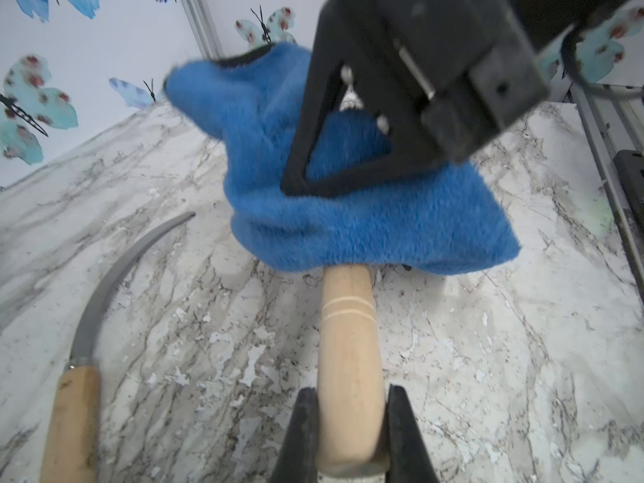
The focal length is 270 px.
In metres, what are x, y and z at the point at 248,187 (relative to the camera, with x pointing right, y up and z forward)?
(-0.035, 0.024, 0.135)

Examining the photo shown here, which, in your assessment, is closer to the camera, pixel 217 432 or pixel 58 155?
pixel 217 432

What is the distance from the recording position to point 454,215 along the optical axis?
0.109 m

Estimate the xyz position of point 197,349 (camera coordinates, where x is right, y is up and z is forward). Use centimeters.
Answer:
(-9.2, -7.6, 21.0)

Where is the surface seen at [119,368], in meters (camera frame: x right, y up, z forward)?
(-0.147, -0.087, 0.209)

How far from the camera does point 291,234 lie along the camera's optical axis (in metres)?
0.130

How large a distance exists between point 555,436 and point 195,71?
273 mm

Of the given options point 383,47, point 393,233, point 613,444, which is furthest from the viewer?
point 613,444

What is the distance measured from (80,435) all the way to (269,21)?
2.136 ft

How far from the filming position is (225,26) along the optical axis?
0.607 m

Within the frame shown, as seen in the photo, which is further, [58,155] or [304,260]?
[58,155]

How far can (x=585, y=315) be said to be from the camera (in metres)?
0.185

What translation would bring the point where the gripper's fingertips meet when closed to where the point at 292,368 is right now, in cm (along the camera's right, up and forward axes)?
(-2.7, -3.1, 9.6)

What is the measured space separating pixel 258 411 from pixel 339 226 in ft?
0.432

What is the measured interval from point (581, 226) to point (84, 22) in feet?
2.371

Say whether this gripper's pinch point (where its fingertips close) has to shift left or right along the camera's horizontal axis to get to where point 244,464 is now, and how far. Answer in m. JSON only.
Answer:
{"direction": "left", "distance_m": 0.052}

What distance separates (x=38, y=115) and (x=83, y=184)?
161 mm

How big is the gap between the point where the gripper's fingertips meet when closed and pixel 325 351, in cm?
1.6

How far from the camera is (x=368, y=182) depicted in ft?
0.365

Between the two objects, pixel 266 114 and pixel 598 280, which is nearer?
pixel 266 114

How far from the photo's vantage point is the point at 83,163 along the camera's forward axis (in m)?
0.419

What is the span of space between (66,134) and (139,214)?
0.280 m

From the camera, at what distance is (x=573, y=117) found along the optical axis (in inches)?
14.01

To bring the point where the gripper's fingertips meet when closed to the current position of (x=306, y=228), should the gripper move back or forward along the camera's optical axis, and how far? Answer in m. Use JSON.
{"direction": "forward", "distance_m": 0.030}

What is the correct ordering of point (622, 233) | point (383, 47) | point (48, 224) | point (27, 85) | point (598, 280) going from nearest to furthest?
1. point (383, 47)
2. point (598, 280)
3. point (622, 233)
4. point (48, 224)
5. point (27, 85)

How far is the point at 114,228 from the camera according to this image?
0.314m

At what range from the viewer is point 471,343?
0.183 m
